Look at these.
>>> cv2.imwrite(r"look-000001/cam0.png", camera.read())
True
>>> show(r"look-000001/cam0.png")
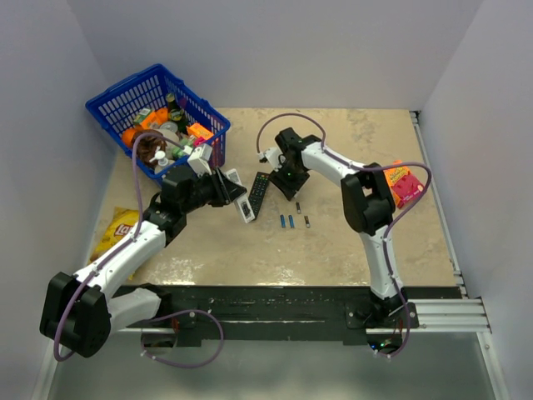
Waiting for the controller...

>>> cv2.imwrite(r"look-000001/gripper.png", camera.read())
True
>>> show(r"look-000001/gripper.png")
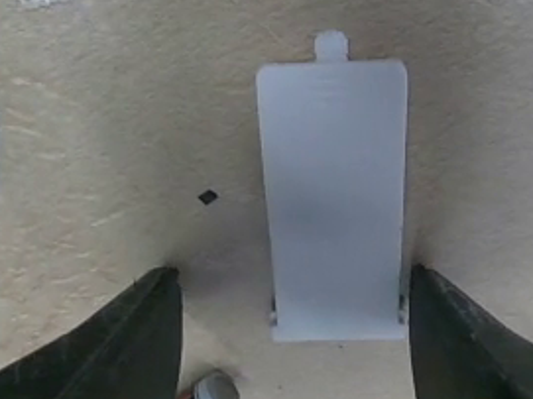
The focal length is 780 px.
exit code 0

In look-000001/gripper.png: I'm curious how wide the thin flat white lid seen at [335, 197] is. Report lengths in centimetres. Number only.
2.5
